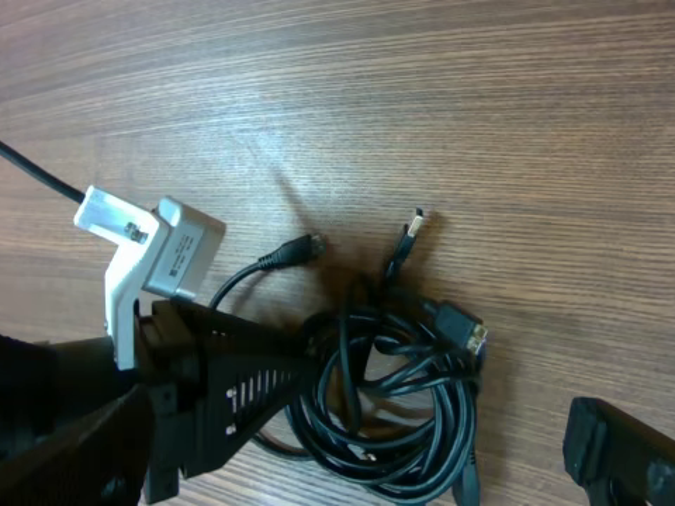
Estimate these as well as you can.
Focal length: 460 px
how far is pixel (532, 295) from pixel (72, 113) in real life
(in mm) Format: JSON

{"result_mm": 386}

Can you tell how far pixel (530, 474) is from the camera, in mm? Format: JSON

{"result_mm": 239}

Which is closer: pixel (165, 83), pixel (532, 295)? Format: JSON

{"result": "pixel (532, 295)"}

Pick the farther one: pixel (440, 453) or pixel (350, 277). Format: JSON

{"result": "pixel (350, 277)"}

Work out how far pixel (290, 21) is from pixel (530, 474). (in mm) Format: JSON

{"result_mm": 307}

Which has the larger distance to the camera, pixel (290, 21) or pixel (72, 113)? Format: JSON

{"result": "pixel (72, 113)"}

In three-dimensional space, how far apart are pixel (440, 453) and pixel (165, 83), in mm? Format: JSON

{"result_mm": 315}

